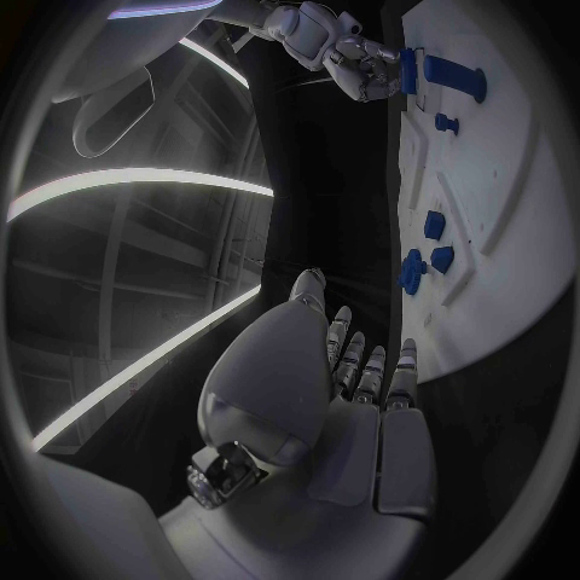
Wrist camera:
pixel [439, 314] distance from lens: 13.1 centimetres.
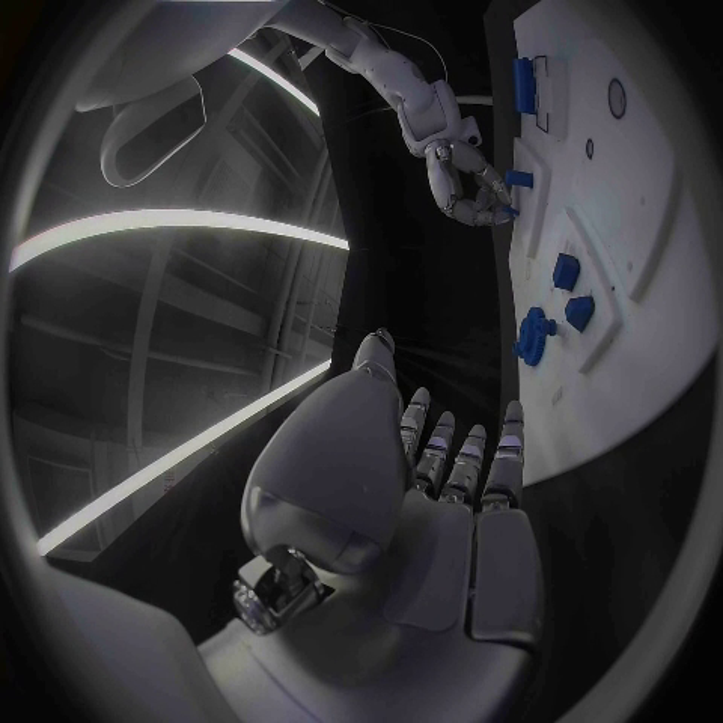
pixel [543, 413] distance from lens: 16.7 centimetres.
